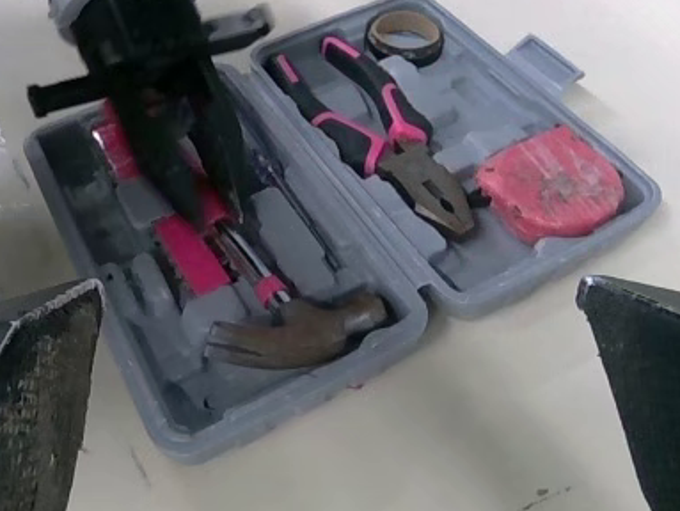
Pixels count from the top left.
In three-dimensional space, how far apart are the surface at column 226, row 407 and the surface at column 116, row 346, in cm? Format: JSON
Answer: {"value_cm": 5.4}
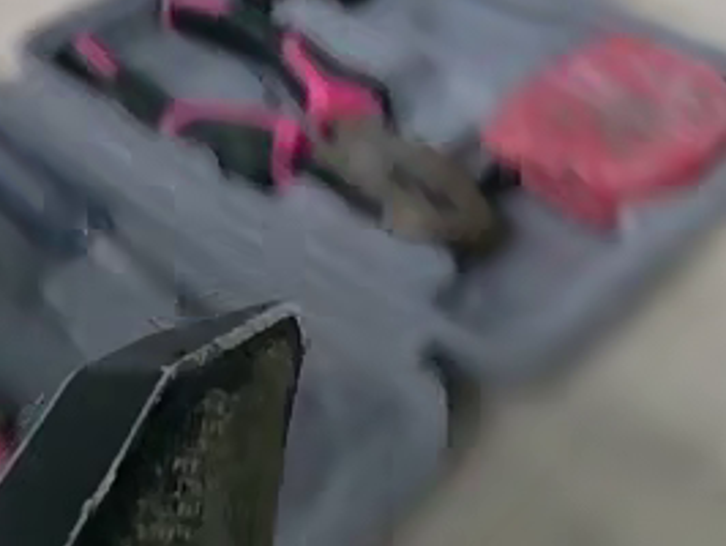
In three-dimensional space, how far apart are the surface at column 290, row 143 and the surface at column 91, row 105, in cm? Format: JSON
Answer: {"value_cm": 6.1}
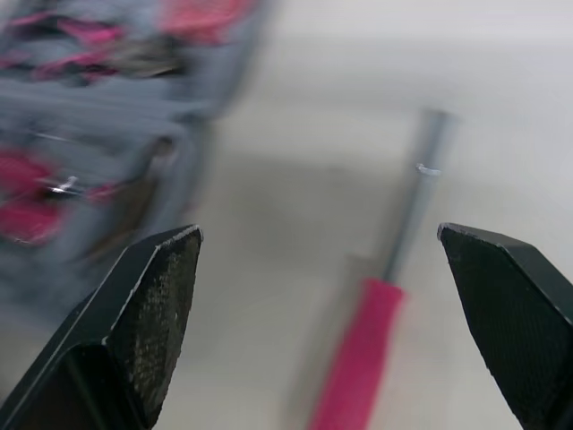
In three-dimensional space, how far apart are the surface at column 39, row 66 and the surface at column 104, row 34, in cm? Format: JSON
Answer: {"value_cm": 4.9}
